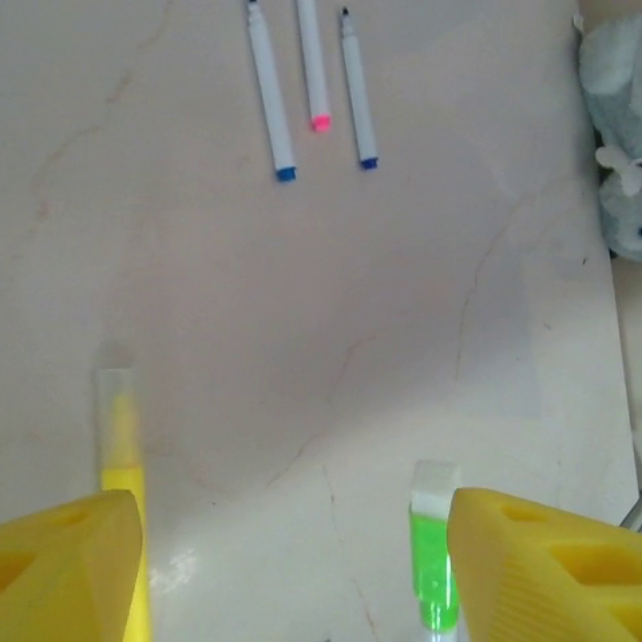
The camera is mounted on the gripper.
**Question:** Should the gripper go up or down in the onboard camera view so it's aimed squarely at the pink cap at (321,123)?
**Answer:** up

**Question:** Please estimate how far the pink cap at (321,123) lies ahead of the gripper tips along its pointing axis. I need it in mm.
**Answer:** 214 mm

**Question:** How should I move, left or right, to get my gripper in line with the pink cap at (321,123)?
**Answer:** right

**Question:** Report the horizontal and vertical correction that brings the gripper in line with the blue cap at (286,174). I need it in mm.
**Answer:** 2 mm to the left; 26 mm up

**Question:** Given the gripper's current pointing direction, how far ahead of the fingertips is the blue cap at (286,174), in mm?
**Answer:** 185 mm

